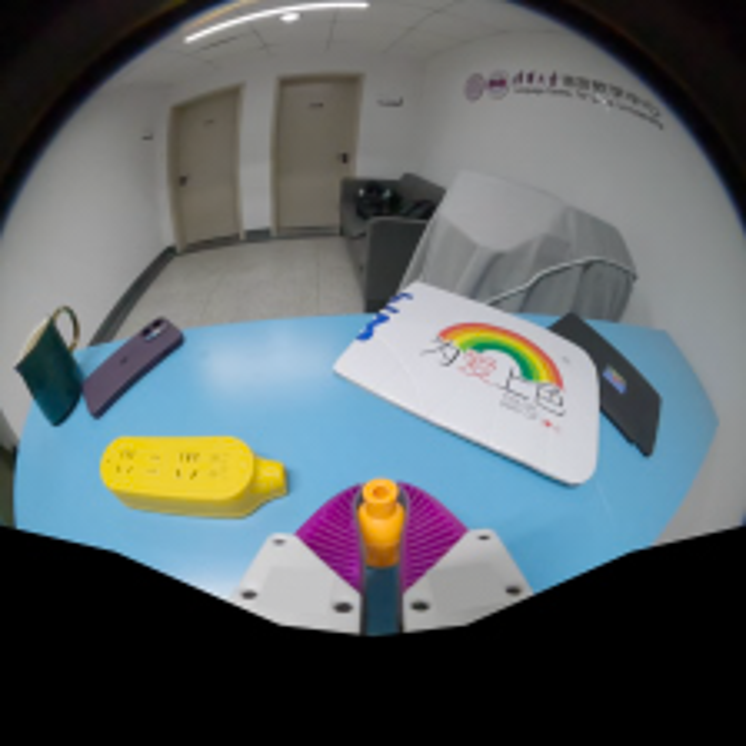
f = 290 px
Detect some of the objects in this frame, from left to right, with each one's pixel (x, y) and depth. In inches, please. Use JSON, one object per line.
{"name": "yellow power strip", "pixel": [168, 474], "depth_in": 6.3}
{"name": "black bag", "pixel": [374, 201], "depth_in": 81.2}
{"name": "dark gray sofa", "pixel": [381, 251], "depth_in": 57.2}
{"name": "gray fabric cover", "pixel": [414, 188], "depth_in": 89.7}
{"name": "black bag", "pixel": [417, 208], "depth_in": 69.4}
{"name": "white box with rainbow", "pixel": [507, 384], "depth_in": 11.2}
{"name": "gray fabric cover", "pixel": [514, 248], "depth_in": 23.0}

